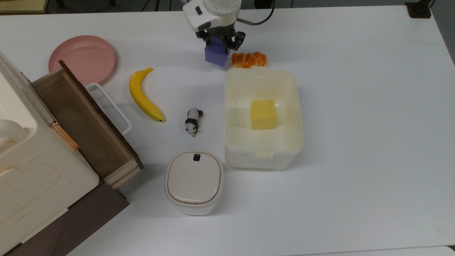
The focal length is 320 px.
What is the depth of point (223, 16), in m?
0.708
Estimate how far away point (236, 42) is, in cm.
84.0
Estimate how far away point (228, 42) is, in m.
0.858
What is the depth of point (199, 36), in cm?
87.0
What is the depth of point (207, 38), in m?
0.857
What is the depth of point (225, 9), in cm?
68.6
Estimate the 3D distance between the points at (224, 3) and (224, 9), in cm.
1.8
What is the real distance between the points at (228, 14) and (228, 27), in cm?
6.7
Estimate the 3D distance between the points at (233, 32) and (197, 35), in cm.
10.7
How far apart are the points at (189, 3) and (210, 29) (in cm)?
8.8
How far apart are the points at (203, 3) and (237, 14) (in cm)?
7.9
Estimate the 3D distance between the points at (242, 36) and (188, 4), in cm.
17.3
